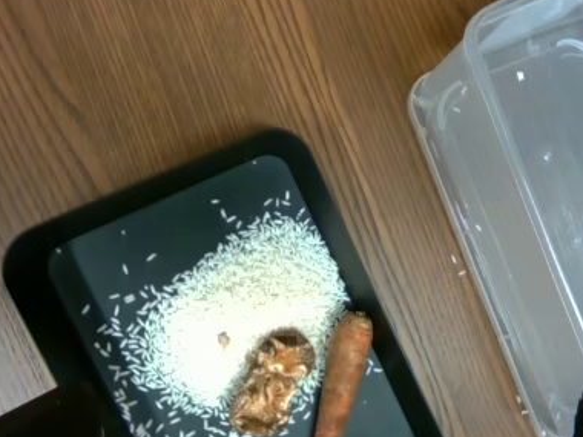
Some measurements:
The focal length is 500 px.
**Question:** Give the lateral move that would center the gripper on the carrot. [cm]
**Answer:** right: 0.9

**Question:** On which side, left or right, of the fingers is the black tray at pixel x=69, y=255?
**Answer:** left

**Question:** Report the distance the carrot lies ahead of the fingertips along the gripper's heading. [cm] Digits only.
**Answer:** 19.5

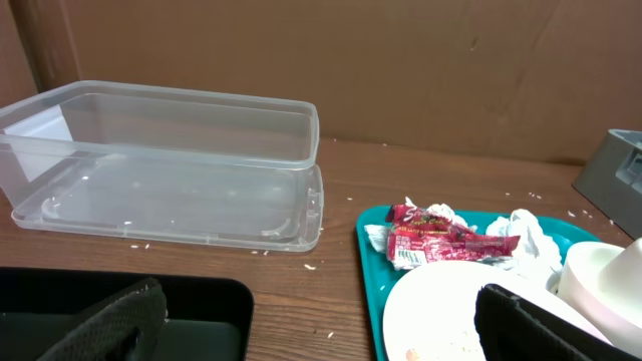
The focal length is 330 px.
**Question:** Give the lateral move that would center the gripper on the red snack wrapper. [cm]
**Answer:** right: 11.1

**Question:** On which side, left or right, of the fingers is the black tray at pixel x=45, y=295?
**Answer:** left

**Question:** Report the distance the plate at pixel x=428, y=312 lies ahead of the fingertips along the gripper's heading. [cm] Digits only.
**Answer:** 13.6

